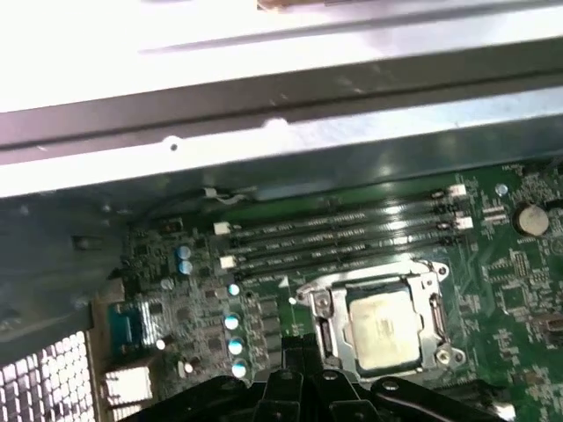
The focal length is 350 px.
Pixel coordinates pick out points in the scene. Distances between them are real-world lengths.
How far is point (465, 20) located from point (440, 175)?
5.45 inches

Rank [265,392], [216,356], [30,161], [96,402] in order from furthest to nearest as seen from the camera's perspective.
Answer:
[216,356] → [96,402] → [265,392] → [30,161]

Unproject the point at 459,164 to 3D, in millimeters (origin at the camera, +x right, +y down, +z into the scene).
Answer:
(111, -31, 214)

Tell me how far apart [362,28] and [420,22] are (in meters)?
0.05

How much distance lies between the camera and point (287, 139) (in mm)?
78

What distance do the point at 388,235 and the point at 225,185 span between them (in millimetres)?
111

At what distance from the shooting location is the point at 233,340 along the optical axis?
211mm

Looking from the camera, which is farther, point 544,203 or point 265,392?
point 544,203

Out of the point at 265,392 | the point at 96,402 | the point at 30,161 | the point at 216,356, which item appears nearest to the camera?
the point at 30,161

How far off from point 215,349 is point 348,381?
131mm

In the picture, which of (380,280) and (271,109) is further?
(380,280)

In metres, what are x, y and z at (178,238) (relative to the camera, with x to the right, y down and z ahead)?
(-0.064, 0.015, 0.221)

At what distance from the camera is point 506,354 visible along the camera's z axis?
0.22m

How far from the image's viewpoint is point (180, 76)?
251mm

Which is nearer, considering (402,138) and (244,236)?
(402,138)

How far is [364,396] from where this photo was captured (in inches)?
4.08

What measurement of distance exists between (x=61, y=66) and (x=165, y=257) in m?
0.16

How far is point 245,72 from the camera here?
0.26 metres

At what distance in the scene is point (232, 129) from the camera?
7.7 cm

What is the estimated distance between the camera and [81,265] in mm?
142

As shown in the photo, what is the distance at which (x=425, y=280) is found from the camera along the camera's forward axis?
22.0cm

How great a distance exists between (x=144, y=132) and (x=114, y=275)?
0.14 metres

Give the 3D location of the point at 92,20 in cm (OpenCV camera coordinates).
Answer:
(-13.6, -14.2, 25.2)
